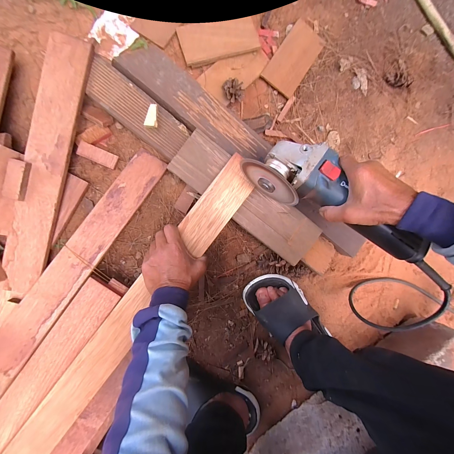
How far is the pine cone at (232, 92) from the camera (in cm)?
41.1
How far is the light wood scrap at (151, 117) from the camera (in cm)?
37.2
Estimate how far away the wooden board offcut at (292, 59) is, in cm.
44.7
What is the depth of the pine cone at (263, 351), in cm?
44.8
